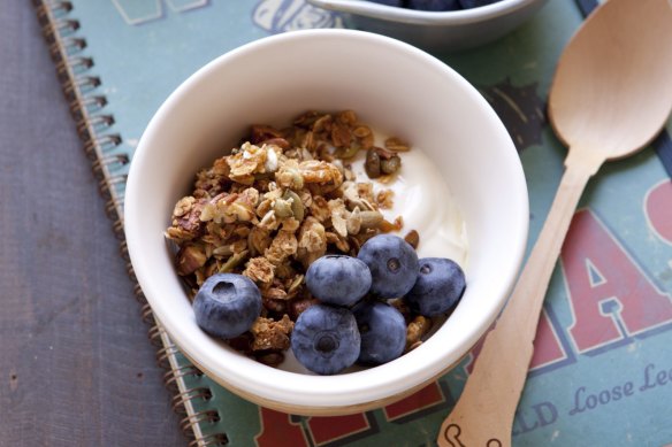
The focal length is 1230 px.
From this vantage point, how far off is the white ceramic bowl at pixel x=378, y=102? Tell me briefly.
That's 13.9 inches.

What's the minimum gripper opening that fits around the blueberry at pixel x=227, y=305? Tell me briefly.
I'd say 0.7 inches.

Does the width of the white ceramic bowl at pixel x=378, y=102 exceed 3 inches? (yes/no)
Yes

